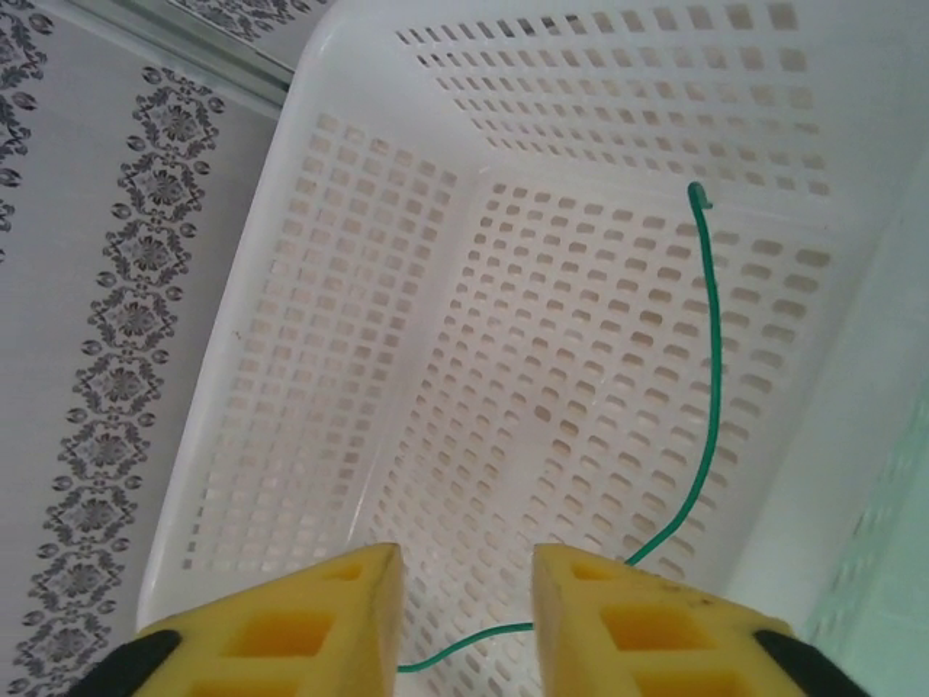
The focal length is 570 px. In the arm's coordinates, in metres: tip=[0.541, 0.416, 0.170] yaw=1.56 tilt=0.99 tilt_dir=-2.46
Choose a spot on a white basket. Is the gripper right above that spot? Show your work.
White basket: pixel (456, 371)
Spot straight below the gripper: (757, 530)
Gap right in the picture: about -0.142 m
Gap up in the picture: about 0.076 m
Picture right, in the arm's axes = (cos(yaw), sin(yaw)) = (cos(1.56), sin(1.56)) = (0.011, 1.000)
Picture up, in the arm's axes = (-sin(yaw), cos(yaw)) = (-1.000, 0.011)
Move = gap right * picture right + gap up * picture up = -0.142 * (0.011, 1.000) + 0.076 * (-1.000, 0.011) = (-0.078, -0.141) m
Goal = tip + move = (0.541, 0.416) + (-0.078, -0.141) = (0.463, 0.275) m
Distance to move = sqrt((-0.078)^2 + (-0.141)^2) = 0.161 m
Lined up (within 0.02 m)? 0.161 >= 0.02, so no
